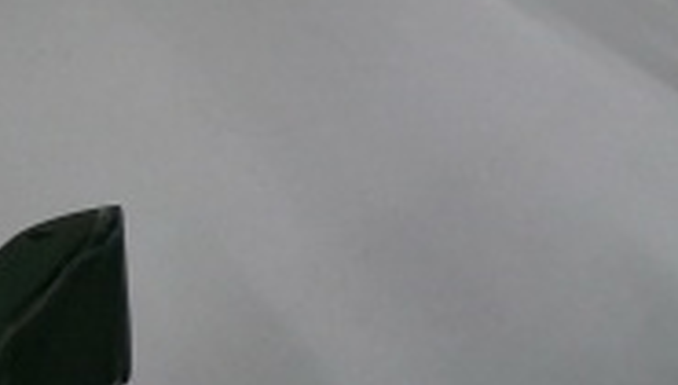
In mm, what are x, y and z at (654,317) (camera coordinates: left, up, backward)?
(-58, -23, -144)

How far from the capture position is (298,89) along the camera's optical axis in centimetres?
18.8

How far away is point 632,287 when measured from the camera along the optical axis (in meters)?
0.148

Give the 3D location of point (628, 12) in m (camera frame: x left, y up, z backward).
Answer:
(-0.073, 0.045, -0.199)

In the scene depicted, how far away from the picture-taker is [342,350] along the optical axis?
144 millimetres

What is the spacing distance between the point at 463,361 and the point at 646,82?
0.085 m

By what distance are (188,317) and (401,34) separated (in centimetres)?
9.1

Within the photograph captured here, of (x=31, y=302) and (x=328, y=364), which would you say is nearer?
(x=31, y=302)

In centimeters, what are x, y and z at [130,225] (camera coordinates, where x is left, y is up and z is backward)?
(4.3, -0.7, -16.5)

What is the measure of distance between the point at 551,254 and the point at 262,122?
71 mm

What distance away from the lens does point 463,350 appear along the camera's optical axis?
142 mm

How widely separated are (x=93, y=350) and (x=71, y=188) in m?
0.095

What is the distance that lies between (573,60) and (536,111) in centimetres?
2.0

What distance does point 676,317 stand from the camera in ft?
0.471

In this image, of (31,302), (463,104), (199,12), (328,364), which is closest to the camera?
(31,302)

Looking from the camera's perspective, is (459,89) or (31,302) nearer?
(31,302)

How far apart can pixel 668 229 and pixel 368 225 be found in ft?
0.196

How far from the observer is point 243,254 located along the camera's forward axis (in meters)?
0.159

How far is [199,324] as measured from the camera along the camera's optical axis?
14.9 centimetres

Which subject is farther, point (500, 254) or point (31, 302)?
point (500, 254)

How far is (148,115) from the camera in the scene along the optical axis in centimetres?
18.6

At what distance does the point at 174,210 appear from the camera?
167 millimetres

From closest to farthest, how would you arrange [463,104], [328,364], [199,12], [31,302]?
[31,302], [328,364], [463,104], [199,12]
